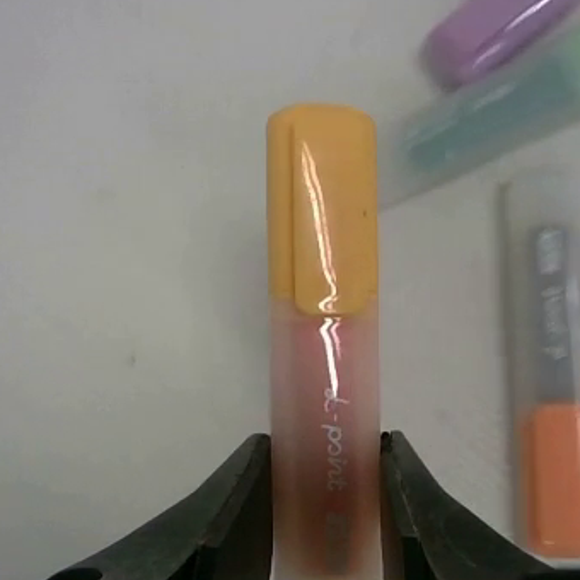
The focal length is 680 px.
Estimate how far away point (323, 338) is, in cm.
13.3
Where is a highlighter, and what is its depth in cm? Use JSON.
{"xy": [321, 147], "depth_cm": 13.3}
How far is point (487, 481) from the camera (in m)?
0.21
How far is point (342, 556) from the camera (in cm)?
13.2
